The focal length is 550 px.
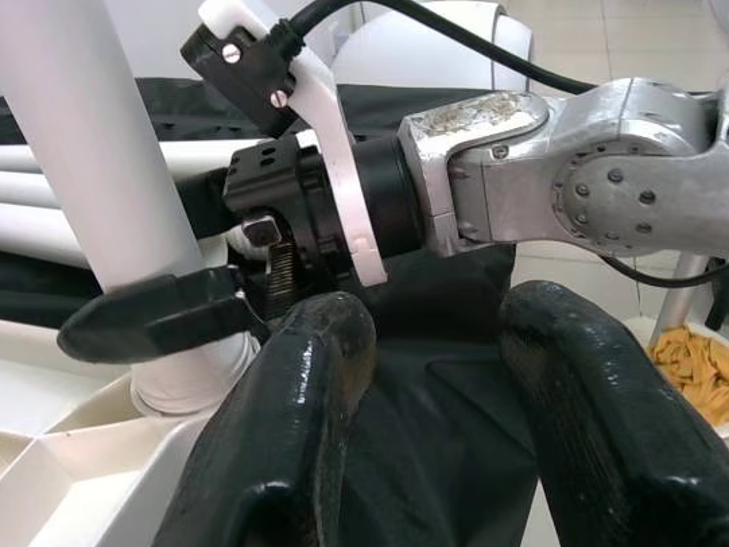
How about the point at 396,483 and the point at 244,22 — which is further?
the point at 396,483

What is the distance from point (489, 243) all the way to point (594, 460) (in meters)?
0.148

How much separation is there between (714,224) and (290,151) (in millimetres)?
145

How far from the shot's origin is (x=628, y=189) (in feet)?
0.561

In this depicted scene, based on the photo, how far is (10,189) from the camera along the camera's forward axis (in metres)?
0.349

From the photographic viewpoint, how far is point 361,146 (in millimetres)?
198

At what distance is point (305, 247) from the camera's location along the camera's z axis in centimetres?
20.4

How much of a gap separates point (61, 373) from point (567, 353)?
0.909ft

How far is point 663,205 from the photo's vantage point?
17.0 centimetres

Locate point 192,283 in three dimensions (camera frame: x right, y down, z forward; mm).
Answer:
(-55, 3, 178)

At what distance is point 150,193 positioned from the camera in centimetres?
17.5

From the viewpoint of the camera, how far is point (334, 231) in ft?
0.654

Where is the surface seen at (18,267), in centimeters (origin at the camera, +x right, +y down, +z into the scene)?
(-20.8, -0.4, 33.4)

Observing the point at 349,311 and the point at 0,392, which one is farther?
the point at 0,392

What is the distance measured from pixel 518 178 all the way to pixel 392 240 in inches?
1.97

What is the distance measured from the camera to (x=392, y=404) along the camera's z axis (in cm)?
25.3

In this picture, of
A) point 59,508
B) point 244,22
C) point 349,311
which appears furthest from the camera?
point 59,508

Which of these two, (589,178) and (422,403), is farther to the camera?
(422,403)

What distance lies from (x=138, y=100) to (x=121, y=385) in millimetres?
123

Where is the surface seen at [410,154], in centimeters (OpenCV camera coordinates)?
(1.6, -4.2, 19.4)

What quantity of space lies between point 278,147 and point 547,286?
0.138 meters

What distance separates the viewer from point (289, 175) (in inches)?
7.61

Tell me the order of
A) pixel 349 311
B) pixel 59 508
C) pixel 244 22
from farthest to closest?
pixel 59 508, pixel 244 22, pixel 349 311
